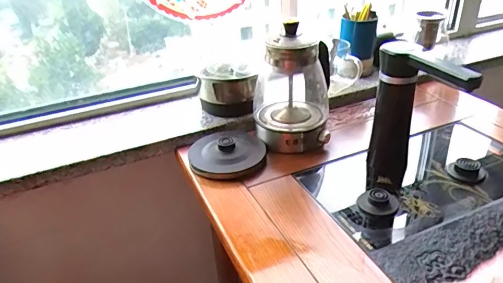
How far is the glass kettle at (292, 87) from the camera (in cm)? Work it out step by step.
Endpoints: (286, 21), (292, 153)
True span: about 23.7 cm
Span in the image = sqrt((292 - 286)^2 + (153 - 21)^2) = 132 px
Focal length: about 400 px
Depth = focal length * true span / span in the image = 400 * 23.7 / 132 = 71.8 cm
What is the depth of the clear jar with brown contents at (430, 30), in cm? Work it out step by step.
Endpoints: (429, 10), (429, 50)
True span: about 9.9 cm
Span in the image = 50 - 10 = 40 px
Depth = focal length * true span / span in the image = 400 * 9.9 / 40 = 99.0 cm
